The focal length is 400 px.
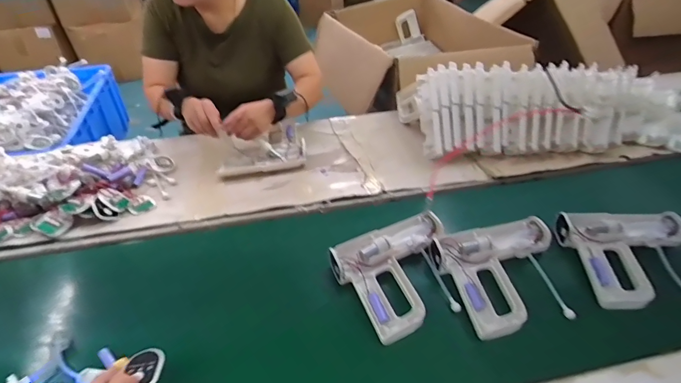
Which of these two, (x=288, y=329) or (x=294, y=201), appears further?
(x=294, y=201)

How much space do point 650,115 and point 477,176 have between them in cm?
42.8

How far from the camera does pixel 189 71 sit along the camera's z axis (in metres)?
1.055

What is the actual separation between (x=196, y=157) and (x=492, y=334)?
76.9 cm

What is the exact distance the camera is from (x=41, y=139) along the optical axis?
113.6 cm

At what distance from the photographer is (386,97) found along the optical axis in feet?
4.083

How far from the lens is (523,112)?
3.071 feet

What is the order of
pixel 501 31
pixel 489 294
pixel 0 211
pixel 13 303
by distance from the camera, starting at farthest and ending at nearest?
1. pixel 501 31
2. pixel 13 303
3. pixel 0 211
4. pixel 489 294

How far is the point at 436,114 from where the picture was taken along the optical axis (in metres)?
0.920

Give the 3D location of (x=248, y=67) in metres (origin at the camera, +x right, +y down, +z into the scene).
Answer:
(-0.253, -0.340, 1.076)

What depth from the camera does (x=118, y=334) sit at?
677 mm

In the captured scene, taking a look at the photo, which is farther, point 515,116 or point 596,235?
point 515,116

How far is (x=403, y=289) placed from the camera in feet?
2.173

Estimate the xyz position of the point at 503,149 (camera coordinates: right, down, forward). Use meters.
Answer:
(0.388, -0.099, 0.932)

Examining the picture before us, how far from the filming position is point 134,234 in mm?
782

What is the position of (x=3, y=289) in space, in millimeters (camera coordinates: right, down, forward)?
(-816, 236, 978)

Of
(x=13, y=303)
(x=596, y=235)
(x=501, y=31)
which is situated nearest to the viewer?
(x=596, y=235)

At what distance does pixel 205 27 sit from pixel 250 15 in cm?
12.3

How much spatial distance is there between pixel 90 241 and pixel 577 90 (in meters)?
1.134

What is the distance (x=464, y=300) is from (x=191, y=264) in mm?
493

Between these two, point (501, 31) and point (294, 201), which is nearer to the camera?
point (294, 201)

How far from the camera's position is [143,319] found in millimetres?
702

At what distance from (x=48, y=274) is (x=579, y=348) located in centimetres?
118.8
